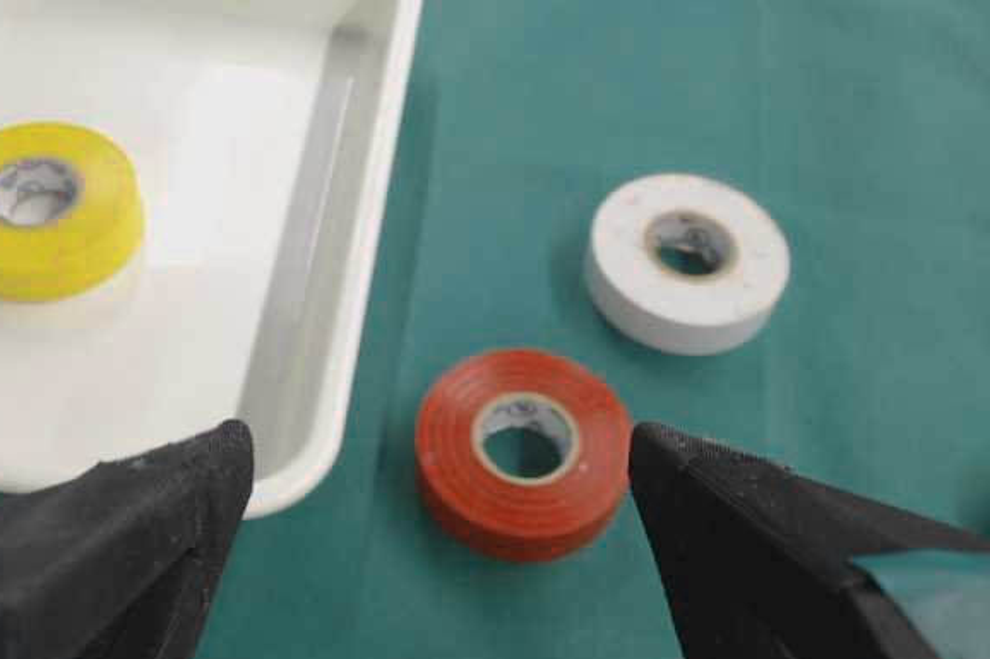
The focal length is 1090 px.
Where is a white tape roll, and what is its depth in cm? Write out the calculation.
Position in the image: (687, 261)
Edges: (591, 233), (780, 296)
Size in the image = sqrt((780 - 591)^2 + (296 - 233)^2) = 199 px
Physical size: about 7.4 cm
Depth = focal length * physical size / size in the image = 1090 * 7.4 / 199 = 40.5 cm
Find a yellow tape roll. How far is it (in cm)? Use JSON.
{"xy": [36, 218], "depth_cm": 41.5}
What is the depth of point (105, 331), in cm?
39.5
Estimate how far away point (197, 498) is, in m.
0.137
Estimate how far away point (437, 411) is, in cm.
36.6
